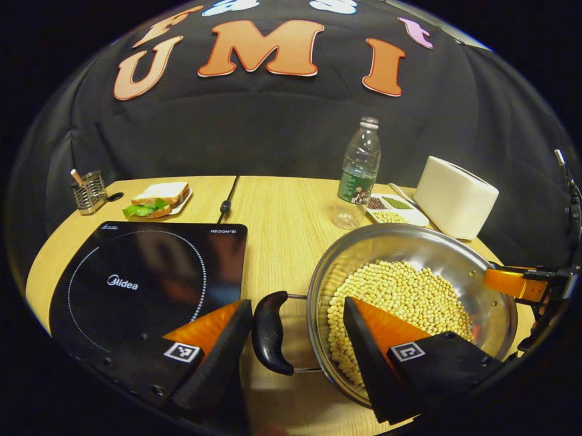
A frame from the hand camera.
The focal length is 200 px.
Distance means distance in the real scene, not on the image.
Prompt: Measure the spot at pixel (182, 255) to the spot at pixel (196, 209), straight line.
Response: 209 mm

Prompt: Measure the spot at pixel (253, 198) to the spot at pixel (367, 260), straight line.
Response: 301 mm

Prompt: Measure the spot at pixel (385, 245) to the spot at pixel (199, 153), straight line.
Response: 594 mm

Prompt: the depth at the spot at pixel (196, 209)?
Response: 377 mm

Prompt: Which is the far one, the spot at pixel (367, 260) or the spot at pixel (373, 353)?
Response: The spot at pixel (367, 260)

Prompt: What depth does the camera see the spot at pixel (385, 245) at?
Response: 245 mm

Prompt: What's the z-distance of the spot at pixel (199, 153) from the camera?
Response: 544 mm

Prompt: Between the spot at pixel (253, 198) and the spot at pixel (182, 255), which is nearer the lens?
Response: The spot at pixel (182, 255)

